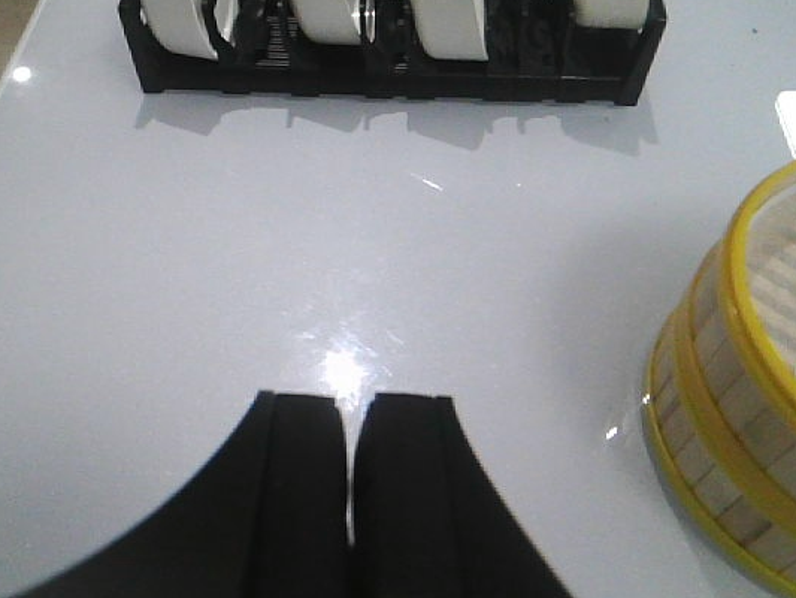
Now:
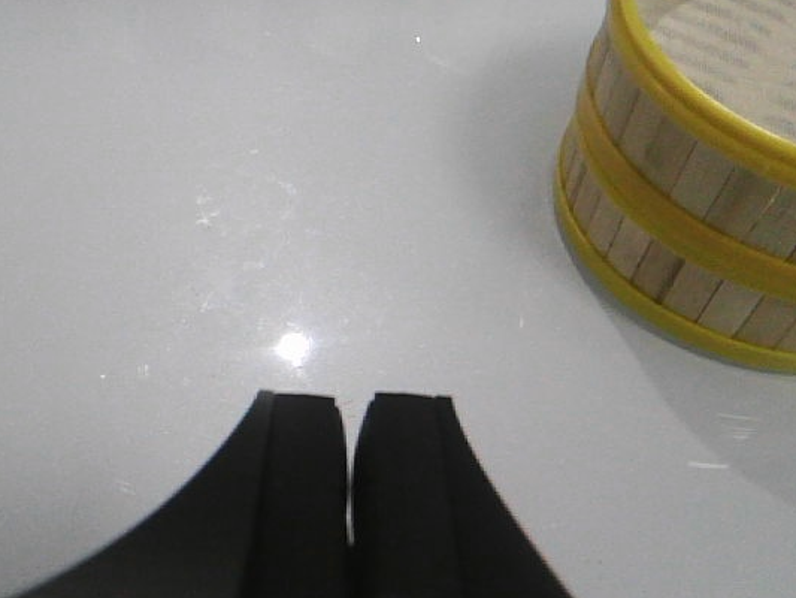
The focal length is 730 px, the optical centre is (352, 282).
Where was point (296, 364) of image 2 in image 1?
hidden
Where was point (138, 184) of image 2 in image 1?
[239, 349]
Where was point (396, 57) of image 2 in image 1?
[490, 223]
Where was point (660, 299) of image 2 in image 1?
[744, 544]
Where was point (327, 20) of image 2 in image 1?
[425, 176]
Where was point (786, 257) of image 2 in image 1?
out of view
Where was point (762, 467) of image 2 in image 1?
out of view
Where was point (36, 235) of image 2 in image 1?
[145, 398]
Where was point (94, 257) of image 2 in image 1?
[197, 428]
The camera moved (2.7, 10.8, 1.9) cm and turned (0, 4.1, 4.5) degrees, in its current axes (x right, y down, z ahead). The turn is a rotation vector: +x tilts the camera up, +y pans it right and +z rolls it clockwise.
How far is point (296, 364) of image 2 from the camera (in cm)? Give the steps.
In image 1: hidden, so can't triangulate
Depth ~ 36.5 cm
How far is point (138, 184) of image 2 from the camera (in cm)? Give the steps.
In image 1: (239, 349)
Lens distortion: small
With the camera's turn undone = (239, 349) rotated by (0, -4.1, -4.5) degrees = (191, 361)
Parallax in y = 361 - 184 = 177 px
Pixels from centre = 361 - 282 = 79 px
Depth = (focal length * move down - pixels from centre * move ahead) / parallax = (730 * 10.8 - 79 * 1.9) / 177 = (7884 - 150.1) / 177 = 7733.9 / 177 = 43.7 cm
